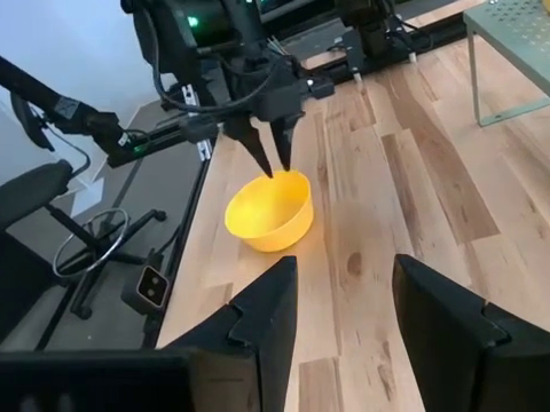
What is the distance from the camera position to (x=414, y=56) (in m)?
0.666

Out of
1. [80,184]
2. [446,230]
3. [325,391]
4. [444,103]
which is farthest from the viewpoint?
[80,184]

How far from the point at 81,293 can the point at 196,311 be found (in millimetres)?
1729

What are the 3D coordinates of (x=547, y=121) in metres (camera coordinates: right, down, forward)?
(0.339, -0.105, 0.426)

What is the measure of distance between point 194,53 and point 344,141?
1.008 ft

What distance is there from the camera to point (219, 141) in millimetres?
764

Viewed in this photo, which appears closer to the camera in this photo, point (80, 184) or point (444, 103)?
point (444, 103)

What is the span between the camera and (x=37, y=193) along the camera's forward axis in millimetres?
1714

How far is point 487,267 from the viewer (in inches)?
13.13

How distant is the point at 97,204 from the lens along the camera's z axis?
104.28 inches

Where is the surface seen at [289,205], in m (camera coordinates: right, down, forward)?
(0.022, -0.001, 0.515)

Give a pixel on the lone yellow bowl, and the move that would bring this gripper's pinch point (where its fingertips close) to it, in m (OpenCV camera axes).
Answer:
[270, 212], offset (-0.026, -0.010, 0.414)

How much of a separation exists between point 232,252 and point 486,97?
16.68 inches

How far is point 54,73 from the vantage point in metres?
2.840

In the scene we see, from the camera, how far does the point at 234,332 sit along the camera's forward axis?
0.206 feet

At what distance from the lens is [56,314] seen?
6.561ft

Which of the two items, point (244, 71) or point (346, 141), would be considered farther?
point (346, 141)

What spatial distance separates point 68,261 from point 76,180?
0.891 meters
